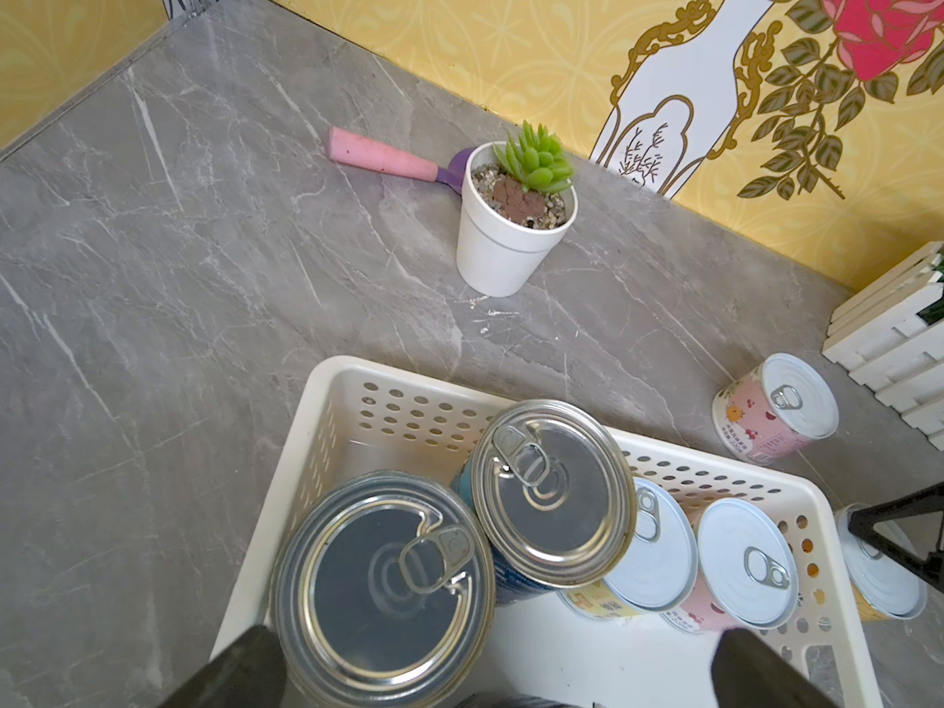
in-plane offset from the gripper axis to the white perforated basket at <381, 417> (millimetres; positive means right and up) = [-67, -50]
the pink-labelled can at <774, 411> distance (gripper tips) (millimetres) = 359
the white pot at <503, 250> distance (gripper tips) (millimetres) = 298
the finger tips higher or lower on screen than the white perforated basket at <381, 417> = lower
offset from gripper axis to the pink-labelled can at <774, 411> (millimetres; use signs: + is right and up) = [230, -90]
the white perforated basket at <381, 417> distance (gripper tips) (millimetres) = 201
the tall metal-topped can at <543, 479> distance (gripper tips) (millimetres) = 127
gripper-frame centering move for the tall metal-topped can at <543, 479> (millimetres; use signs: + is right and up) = [26, -45]
